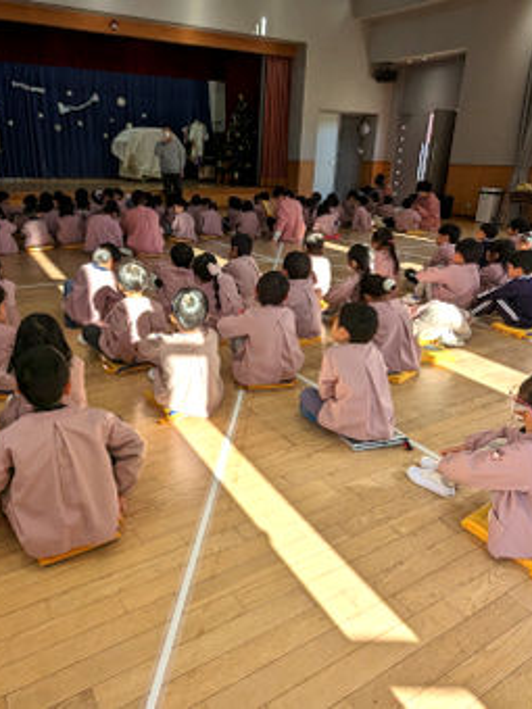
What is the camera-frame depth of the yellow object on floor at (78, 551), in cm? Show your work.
Edges: (38, 564), (121, 536)
Actual size across the line of sight ≈ 33.0 cm
Size in pixels = sqrt((121 - 38)^2 + (564 - 536)^2) = 88 px
Focal length ≈ 510 px
Distance from the camera = focal length * actual size / size in pixels = 510 * 33.0 / 88 = 191.2 cm
